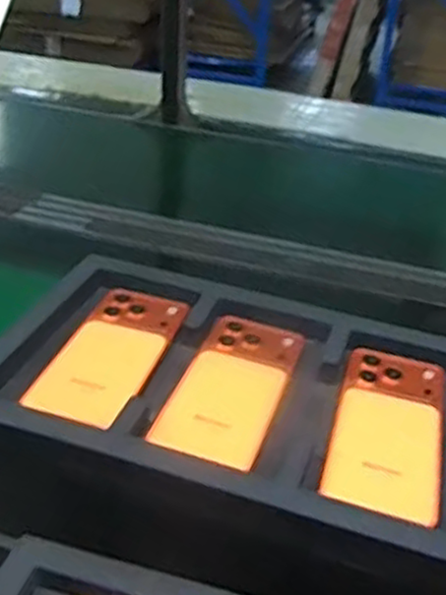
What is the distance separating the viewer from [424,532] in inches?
17.17

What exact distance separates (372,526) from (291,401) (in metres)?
0.117

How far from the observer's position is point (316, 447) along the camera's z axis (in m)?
0.490

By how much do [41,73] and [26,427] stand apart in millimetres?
1622

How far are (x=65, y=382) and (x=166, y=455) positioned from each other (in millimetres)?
103

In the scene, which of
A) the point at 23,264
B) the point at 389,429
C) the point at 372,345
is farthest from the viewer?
the point at 23,264

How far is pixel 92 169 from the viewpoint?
167.4 cm

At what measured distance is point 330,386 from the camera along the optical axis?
0.544 meters

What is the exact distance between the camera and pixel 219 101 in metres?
2.000

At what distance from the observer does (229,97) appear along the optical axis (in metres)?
1.993

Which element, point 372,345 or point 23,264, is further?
point 23,264

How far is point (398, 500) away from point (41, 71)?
1.759 meters

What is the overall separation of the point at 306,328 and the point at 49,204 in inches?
26.66

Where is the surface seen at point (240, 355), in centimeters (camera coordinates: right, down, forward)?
(1.4, 4.7, 57.4)

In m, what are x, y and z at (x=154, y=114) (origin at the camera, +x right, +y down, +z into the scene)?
(-0.150, -0.399, 1.532)

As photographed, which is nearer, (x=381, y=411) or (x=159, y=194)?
(x=381, y=411)

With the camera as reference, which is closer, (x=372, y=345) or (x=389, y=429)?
(x=389, y=429)

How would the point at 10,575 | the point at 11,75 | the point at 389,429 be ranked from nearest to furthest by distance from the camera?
the point at 10,575 → the point at 389,429 → the point at 11,75

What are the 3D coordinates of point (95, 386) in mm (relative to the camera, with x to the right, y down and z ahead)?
(-93, 65, 527)

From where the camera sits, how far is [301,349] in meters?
0.576

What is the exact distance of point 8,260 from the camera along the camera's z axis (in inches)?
43.24

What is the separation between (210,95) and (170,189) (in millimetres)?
445

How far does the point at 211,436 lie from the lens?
493 mm
